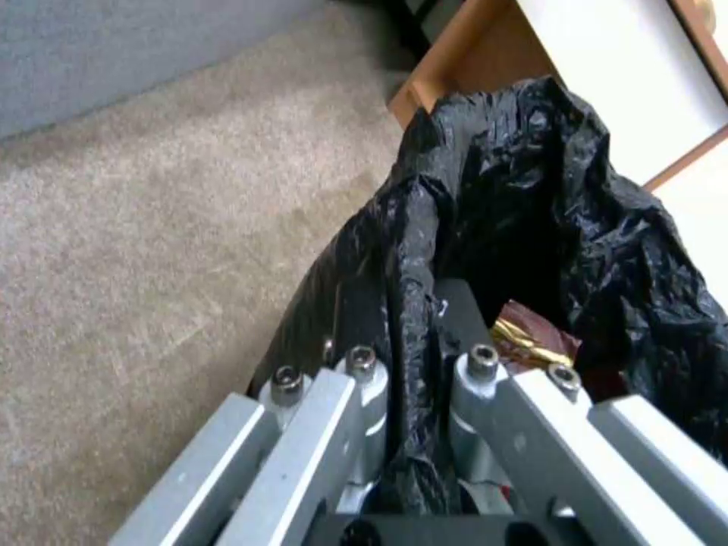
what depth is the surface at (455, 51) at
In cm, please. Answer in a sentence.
From the lens, the surface at (455, 51) is about 75.4 cm away.
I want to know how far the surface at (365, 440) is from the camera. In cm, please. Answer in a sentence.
The surface at (365, 440) appears at a camera distance of 9.2 cm.
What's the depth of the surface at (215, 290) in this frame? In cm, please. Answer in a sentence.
The z-distance from the camera to the surface at (215, 290) is 37.2 cm.
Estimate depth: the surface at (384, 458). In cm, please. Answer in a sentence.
The camera depth at the surface at (384, 458) is 9.6 cm.
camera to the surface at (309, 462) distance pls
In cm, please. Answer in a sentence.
Measured from the camera, the surface at (309, 462) is 6.9 cm away.
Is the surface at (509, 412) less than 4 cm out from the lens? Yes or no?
No.
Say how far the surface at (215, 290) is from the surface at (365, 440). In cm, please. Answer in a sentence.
The distance of the surface at (215, 290) from the surface at (365, 440) is about 31.8 cm.
